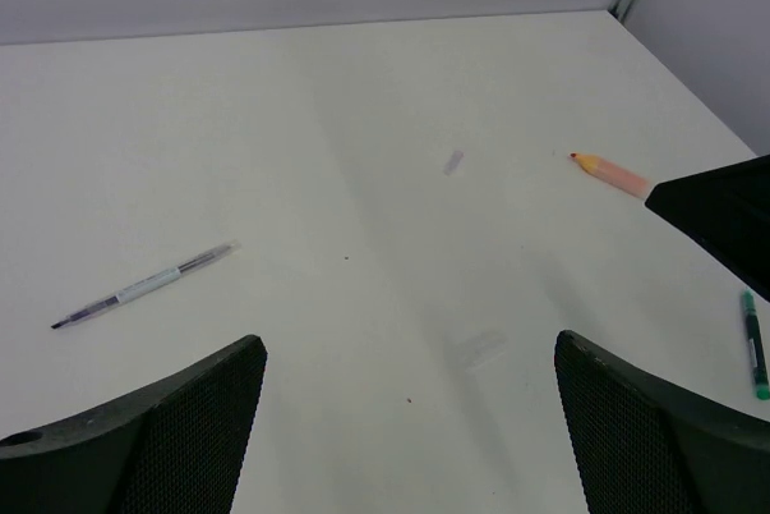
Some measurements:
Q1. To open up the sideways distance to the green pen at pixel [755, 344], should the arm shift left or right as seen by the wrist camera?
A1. Left.

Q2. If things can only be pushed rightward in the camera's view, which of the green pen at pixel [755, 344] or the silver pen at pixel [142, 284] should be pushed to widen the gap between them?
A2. The green pen.

